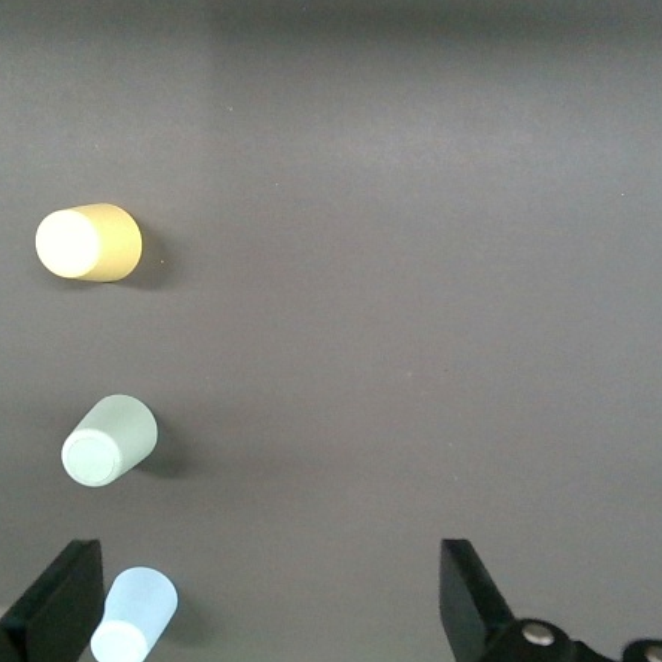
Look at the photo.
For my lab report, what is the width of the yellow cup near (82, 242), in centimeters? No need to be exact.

about 7 centimeters

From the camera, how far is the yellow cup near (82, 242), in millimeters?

about 479 millimeters

